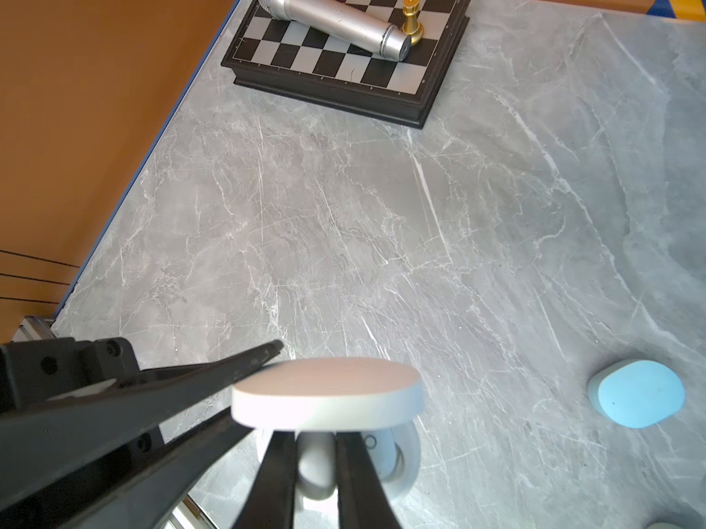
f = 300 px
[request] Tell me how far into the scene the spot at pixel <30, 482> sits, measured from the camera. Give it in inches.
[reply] It's roughly 2.6 inches from the lens.
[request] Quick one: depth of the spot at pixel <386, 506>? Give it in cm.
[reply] About 6.3 centimetres.
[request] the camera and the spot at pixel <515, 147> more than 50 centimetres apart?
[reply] no
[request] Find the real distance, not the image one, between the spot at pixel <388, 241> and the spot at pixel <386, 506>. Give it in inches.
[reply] Around 12.1 inches, point to point.
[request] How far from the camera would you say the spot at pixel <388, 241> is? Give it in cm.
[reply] The spot at pixel <388, 241> sits about 36.1 centimetres away.
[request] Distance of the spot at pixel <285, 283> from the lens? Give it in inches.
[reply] It's roughly 14.7 inches from the lens.
